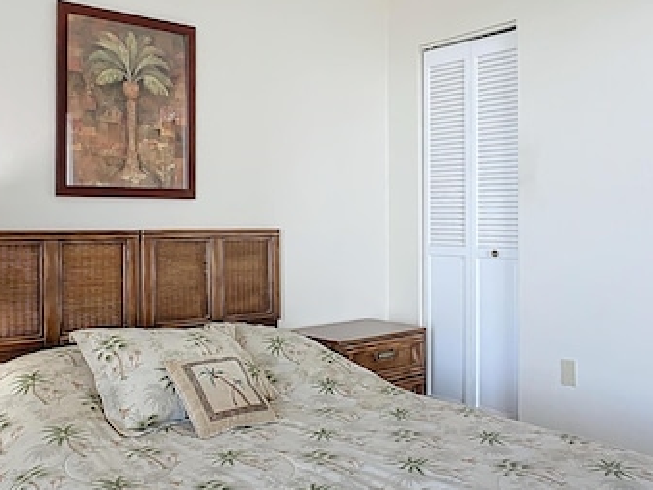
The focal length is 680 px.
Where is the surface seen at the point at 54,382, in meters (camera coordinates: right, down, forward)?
(-0.96, 0.48, 2.34)

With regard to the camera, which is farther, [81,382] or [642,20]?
[642,20]

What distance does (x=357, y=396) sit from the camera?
2.68 meters

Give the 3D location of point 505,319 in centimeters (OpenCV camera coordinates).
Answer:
(96, 40, 381)

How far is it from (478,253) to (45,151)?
92.6 inches

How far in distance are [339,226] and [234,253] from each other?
81 cm

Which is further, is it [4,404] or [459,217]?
[459,217]

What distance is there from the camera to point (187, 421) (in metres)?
2.29

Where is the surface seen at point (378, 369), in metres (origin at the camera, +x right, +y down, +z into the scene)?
(0.26, 0.65, 3.61)

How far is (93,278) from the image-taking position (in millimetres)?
2920

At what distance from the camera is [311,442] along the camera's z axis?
212 cm

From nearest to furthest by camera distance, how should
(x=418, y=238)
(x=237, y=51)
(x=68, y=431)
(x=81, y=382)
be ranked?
(x=68, y=431) → (x=81, y=382) → (x=237, y=51) → (x=418, y=238)

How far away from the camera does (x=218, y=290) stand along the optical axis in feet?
11.1

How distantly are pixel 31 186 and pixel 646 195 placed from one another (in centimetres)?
270

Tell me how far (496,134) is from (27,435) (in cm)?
281

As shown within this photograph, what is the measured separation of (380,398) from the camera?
2659mm

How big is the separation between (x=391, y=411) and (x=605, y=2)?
86.5 inches

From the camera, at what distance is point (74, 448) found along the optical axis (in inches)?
76.1

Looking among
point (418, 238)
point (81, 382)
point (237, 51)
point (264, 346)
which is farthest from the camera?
point (418, 238)

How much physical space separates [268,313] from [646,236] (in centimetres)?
183

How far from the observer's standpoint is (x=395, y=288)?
14.0 ft

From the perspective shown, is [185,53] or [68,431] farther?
[185,53]

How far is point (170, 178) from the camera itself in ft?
10.5
